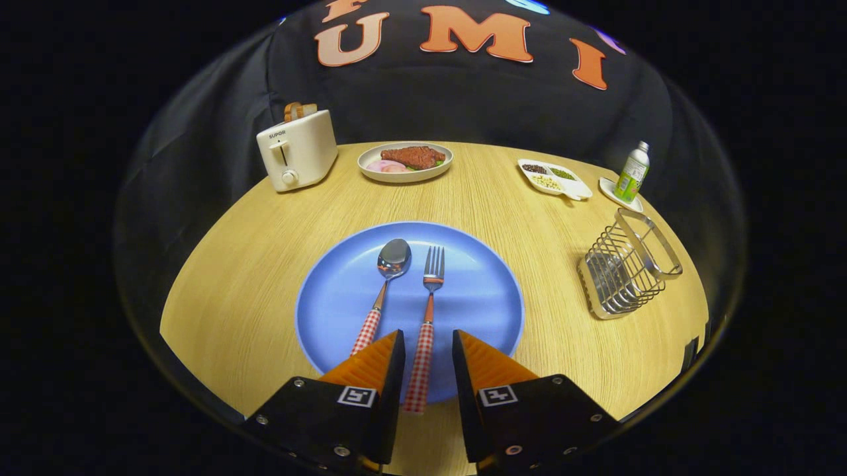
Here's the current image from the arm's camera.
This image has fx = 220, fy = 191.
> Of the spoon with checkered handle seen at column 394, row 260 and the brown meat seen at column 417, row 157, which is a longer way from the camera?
Farther: the brown meat
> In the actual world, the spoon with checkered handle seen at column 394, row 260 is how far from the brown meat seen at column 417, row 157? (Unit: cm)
It comes to 28.9 cm.
